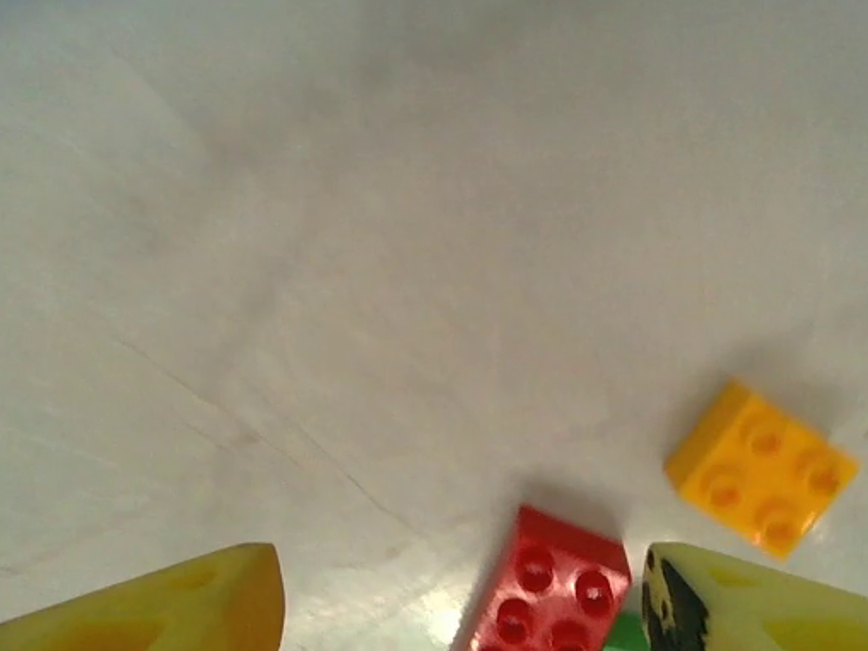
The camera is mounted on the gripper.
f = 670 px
For the red brick at x=535, y=631 versus the orange brick at x=761, y=469 in the camera frame, the vertical direction is down.
The side of the image the red brick at x=535, y=631 must move toward to reach the orange brick at x=761, y=469 is the right.
